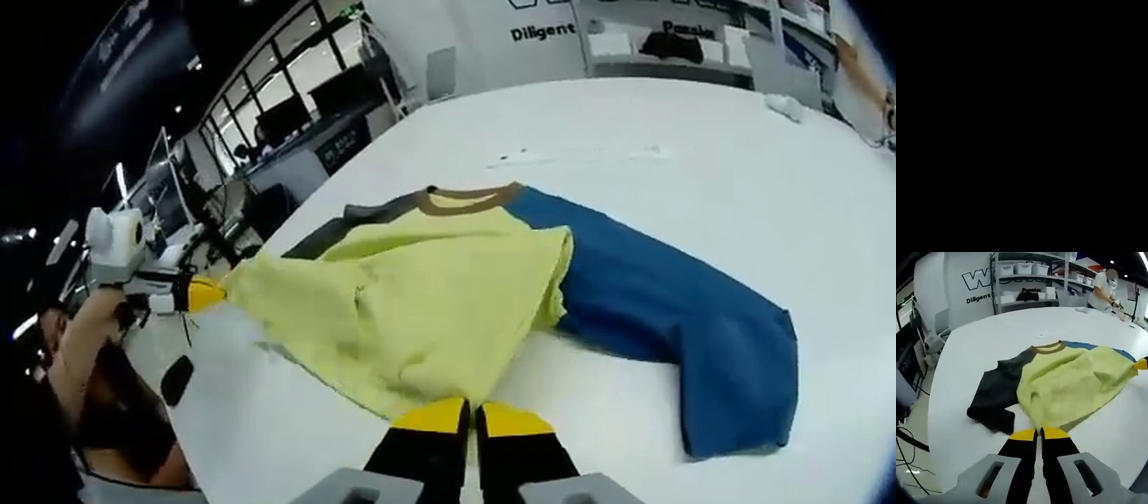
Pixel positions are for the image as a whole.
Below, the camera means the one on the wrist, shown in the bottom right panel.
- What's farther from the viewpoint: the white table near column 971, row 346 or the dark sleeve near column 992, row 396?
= white table
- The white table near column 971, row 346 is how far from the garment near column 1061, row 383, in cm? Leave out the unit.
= 41.0
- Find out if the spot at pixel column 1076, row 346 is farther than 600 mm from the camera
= No.
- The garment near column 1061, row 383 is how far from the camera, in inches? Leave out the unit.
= 8.8
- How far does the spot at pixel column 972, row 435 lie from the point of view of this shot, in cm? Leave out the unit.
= 19.2
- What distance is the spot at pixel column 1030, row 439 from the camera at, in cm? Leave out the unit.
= 8.4
